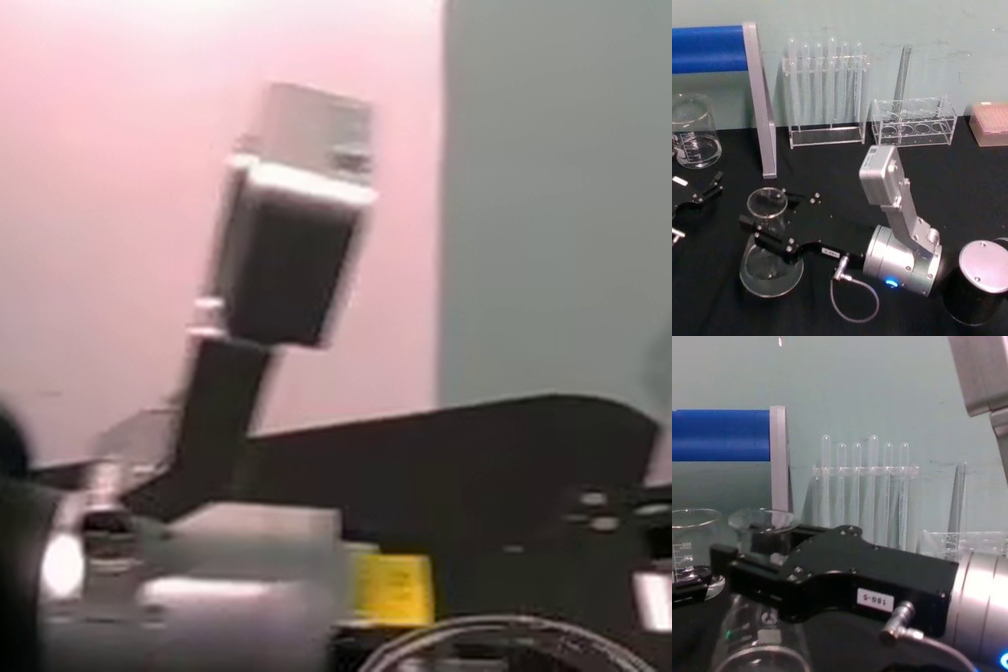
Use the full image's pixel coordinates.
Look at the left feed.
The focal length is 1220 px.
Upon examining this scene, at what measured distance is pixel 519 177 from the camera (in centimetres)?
95.5

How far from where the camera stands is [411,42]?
1.039 meters

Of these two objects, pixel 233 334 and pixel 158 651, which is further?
pixel 158 651

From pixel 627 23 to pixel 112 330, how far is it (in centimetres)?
50.6

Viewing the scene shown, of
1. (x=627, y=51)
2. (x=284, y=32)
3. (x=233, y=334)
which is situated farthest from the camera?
(x=284, y=32)

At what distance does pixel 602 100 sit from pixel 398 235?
1.000 ft

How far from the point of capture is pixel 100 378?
1066 mm

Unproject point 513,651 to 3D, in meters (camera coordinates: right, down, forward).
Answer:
(0.025, 0.044, 0.168)

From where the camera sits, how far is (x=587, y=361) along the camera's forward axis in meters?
0.893

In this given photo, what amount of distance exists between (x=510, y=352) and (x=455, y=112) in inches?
8.51

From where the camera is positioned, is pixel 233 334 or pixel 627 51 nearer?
pixel 233 334

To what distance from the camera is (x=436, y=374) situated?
115.3cm

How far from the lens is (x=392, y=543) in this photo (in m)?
0.638

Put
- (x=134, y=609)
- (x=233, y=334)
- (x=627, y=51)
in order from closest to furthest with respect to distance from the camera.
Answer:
(x=233, y=334), (x=134, y=609), (x=627, y=51)

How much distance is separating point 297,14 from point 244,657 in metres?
0.770

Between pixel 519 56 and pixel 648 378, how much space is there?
0.916ft

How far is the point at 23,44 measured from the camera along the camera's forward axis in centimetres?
95.8

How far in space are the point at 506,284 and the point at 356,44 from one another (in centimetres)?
24.0

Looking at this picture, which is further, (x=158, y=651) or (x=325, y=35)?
(x=325, y=35)

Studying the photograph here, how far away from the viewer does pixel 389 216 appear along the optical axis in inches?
42.82

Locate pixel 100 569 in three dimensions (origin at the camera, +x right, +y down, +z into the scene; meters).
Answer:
(-0.059, 0.059, 0.313)

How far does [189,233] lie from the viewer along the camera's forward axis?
3.422ft

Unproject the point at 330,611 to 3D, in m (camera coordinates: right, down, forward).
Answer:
(-0.001, 0.073, 0.320)
